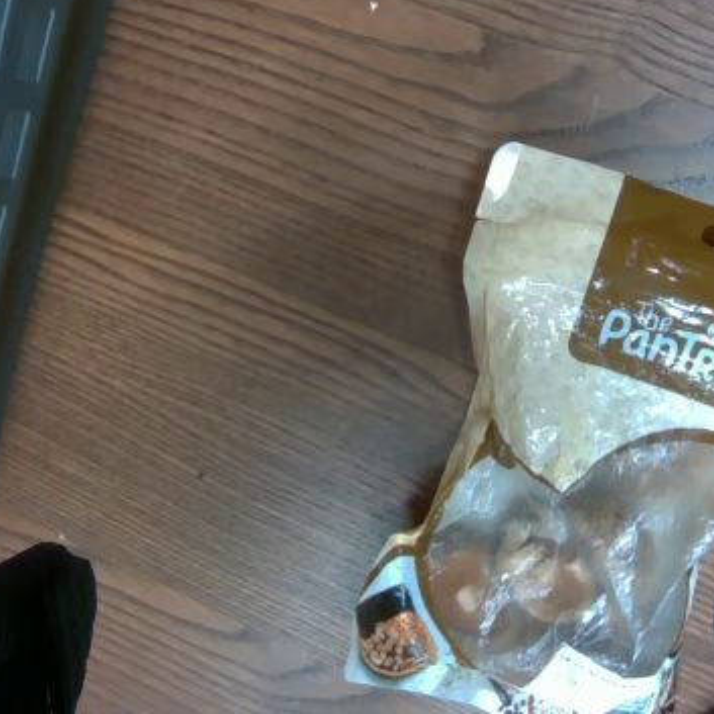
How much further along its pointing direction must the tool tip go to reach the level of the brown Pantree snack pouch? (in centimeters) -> Around 12.2 centimeters forward.
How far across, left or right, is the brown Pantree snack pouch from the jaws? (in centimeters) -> Roughly 9.6 centimeters right.
